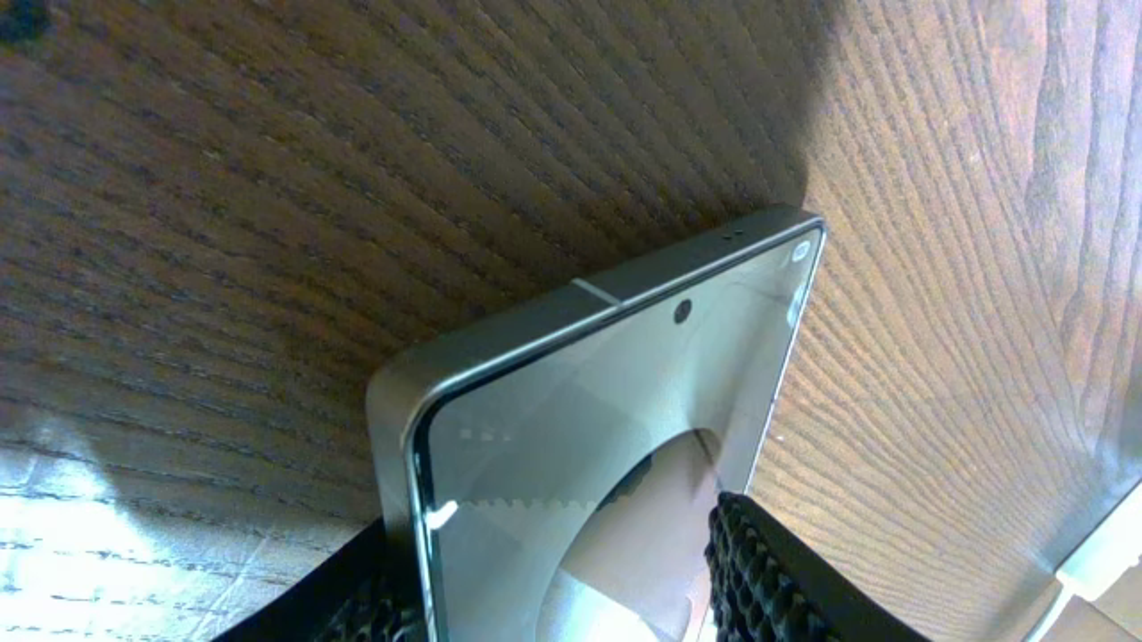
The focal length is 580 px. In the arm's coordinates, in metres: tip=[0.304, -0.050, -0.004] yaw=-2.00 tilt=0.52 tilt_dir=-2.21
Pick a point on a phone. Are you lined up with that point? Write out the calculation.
Phone: pixel (568, 421)
Spot straight below the gripper: (569, 526)
Gap right in the image: about -0.003 m
Gap up in the image: about 0.028 m
Image right, in the arm's axes = (cos(yaw), sin(yaw)) = (cos(-2.00), sin(-2.00)) = (-0.416, -0.909)
Image up, in the arm's axes = (-sin(yaw), cos(yaw)) = (0.909, -0.416)
Move = gap right * image right + gap up * image up = -0.003 * (-0.416, -0.909) + 0.028 * (0.909, -0.416) = (0.027, -0.009) m
Target = tip + move = (0.304, -0.050) + (0.027, -0.009) = (0.331, -0.059) m
Distance to move = sqrt(0.027^2 + (-0.009)^2) = 0.028 m
Lined up (within 0.02 m)? 0.028 >= 0.02, so no
